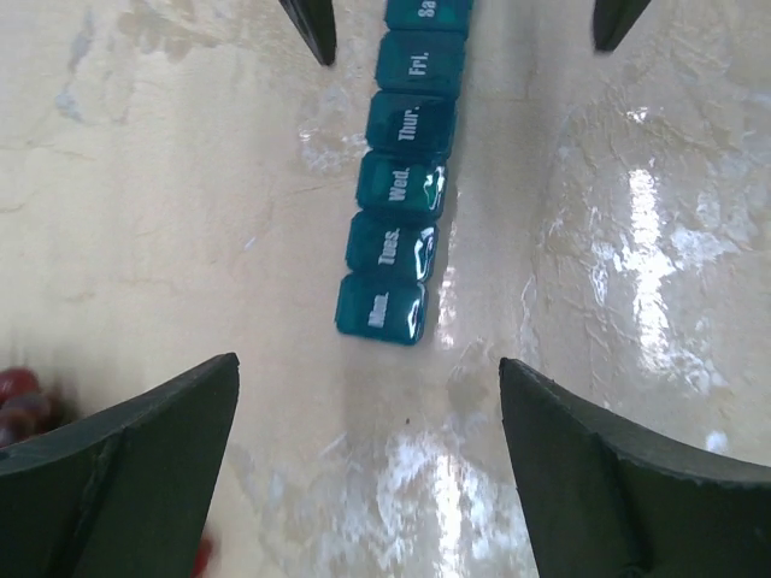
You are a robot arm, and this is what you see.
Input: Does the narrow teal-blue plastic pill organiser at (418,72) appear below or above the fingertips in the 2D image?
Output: above
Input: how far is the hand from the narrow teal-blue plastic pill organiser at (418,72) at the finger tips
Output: 0.141 meters
